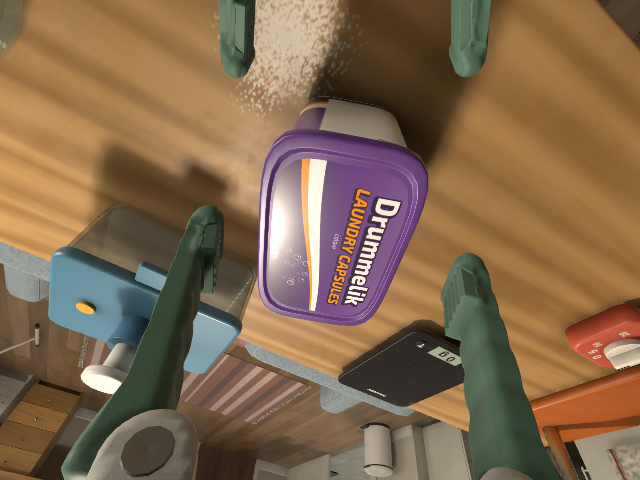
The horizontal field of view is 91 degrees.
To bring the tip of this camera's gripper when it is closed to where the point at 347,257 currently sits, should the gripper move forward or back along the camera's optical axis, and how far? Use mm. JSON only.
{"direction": "forward", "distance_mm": 66}

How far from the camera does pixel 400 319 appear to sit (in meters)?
0.475

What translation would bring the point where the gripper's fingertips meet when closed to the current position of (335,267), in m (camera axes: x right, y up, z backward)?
(0.003, -0.014, -0.074)

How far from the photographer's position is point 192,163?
33.6cm

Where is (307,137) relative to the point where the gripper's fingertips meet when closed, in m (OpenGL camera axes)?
(-0.016, 0.067, -0.005)

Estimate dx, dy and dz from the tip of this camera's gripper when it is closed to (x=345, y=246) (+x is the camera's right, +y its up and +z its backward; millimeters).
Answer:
(10, 3, -58)

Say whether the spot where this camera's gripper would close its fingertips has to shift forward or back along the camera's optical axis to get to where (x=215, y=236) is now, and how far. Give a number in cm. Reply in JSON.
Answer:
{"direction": "back", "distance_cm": 3.2}

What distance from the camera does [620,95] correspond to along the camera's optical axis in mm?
255

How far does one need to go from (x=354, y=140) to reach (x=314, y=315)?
0.172m

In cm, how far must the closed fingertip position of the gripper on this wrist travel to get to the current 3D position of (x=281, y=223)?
6.6

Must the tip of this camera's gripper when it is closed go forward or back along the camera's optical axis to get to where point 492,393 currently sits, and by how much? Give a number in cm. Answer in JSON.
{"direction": "back", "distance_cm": 8.2}

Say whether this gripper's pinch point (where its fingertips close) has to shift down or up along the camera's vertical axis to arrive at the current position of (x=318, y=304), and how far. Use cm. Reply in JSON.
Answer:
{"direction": "down", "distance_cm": 5.1}

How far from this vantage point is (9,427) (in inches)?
109.78

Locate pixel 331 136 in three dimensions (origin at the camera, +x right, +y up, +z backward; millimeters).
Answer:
(7, 60, -181)

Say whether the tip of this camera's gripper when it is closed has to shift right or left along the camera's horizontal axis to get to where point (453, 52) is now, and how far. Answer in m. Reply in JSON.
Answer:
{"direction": "right", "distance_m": 0.071}

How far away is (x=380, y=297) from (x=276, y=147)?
15.2cm

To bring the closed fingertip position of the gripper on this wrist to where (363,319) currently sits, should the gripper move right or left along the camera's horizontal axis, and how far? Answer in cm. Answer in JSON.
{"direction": "right", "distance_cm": 3.1}

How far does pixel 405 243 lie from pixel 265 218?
102 mm

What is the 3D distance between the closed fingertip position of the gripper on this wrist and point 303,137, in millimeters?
70

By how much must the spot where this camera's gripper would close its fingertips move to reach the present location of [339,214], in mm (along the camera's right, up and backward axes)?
(4, 26, -40)
